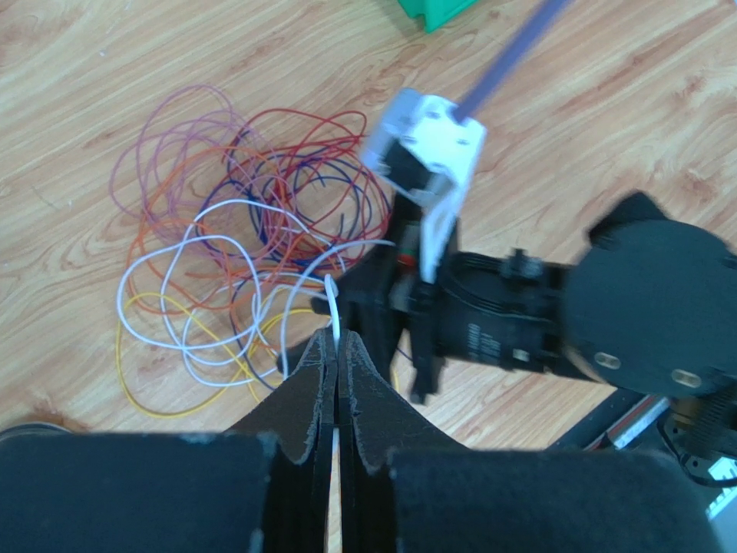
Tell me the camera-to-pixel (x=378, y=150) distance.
20.5 centimeters

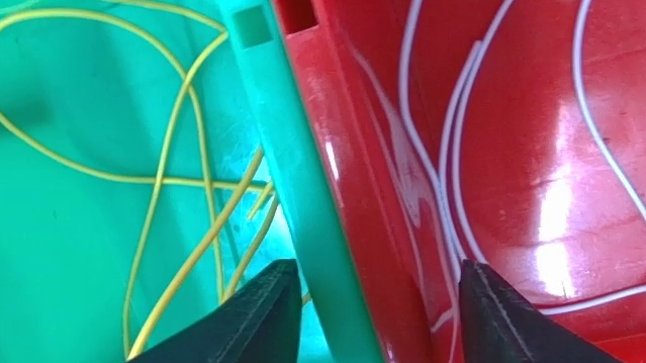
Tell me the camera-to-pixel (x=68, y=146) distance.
22.4 centimeters

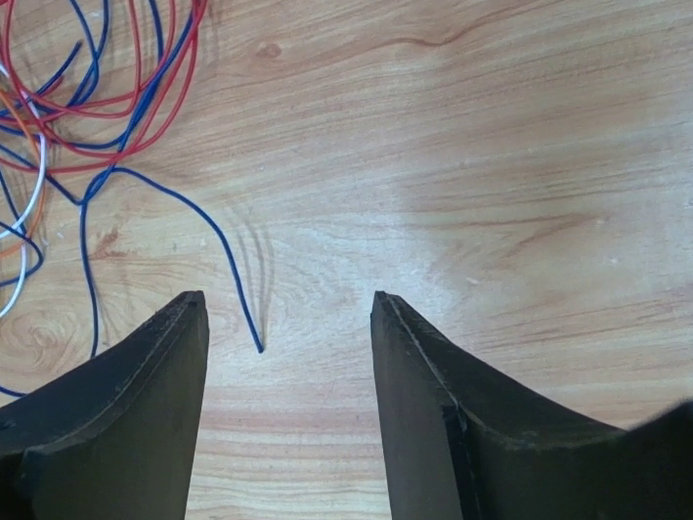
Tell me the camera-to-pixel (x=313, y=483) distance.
24.6 centimeters

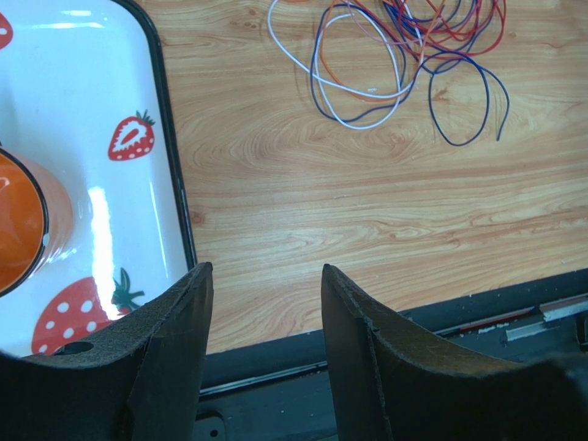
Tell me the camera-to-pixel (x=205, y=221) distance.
32.5 centimeters

